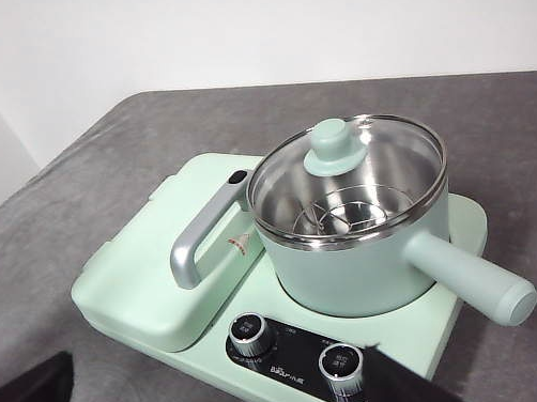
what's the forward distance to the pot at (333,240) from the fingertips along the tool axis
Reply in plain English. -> Looks like 22.1 cm.
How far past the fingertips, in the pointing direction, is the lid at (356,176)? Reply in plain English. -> 28.6 cm along the approach axis.
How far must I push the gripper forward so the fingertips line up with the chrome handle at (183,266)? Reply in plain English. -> About 29.4 cm.
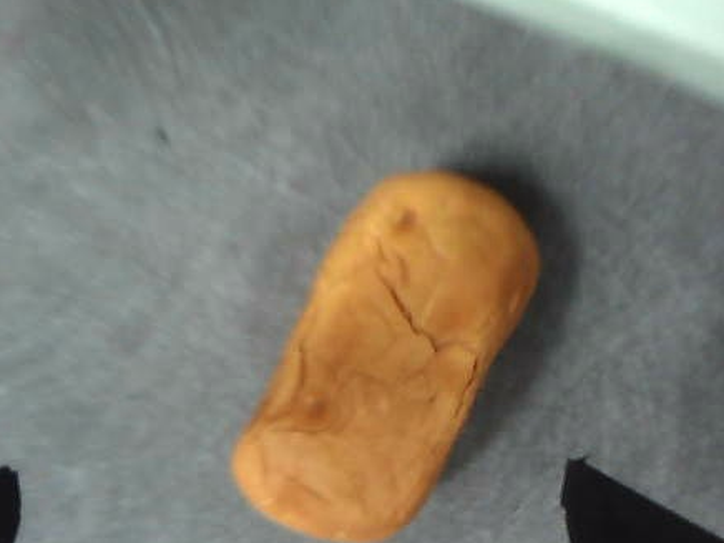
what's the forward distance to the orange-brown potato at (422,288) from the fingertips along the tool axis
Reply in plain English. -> Looks like 4.7 cm.
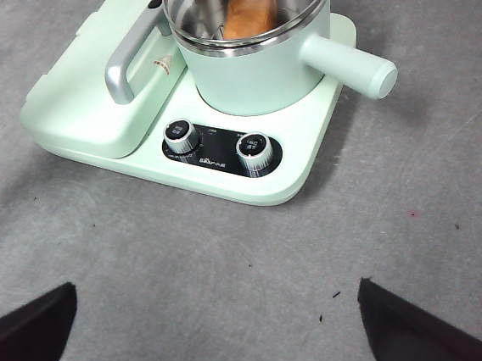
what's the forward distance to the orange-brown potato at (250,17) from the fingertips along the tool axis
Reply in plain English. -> Looks like 29.9 cm.
